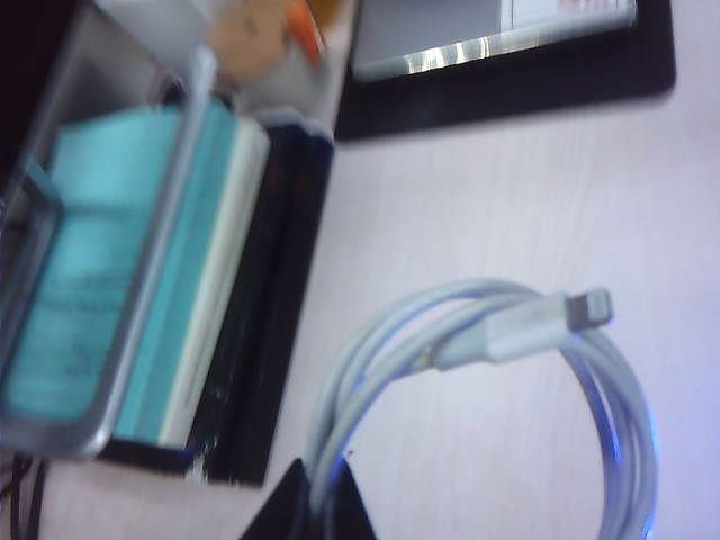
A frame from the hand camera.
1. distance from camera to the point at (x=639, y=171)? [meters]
About 0.347 meters.
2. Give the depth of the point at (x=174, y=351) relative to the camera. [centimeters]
Maybe 35.3 centimeters.
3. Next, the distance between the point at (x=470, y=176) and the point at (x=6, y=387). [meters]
roughly 0.383 meters
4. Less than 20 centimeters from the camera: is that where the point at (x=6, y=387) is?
No.
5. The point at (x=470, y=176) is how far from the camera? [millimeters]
400 millimeters or so.
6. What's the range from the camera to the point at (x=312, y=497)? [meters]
The depth is 0.090 meters.
